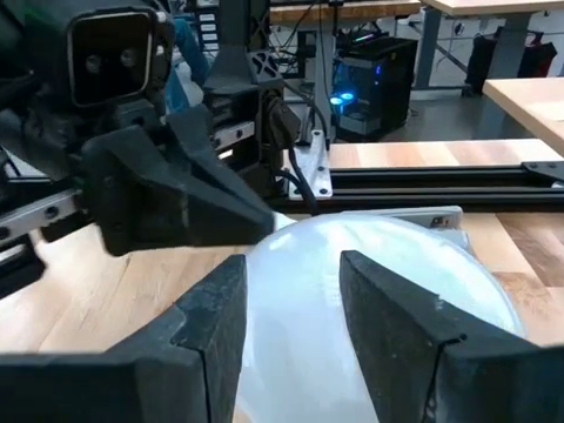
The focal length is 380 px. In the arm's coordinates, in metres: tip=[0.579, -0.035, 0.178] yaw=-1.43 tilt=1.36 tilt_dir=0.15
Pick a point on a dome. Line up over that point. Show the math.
Dome: pixel (297, 300)
Spot straight below the gripper: (296, 327)
Error right in the image ≈ 0.001 m
Error up in the image ≈ 0.009 m
Image right, in the arm's axes = (cos(yaw), sin(yaw)) = (cos(-1.43), sin(-1.43)) = (0.140, -0.990)
Image up, in the arm's axes = (-sin(yaw), cos(yaw)) = (0.990, 0.140)
Move = error right · image right + error up · image up = 0.001 · (0.140, -0.990) + 0.009 · (0.990, 0.140) = (0.009, 0.000) m
New position = tip + move = (0.579, -0.035) + (0.009, 0.000) = (0.588, -0.035) m
Length of the move = √(0.009² + 0.000²) = 0.009 m
Lined up before the move (within 0.02 m)? 0.009 < 0.02, so yes
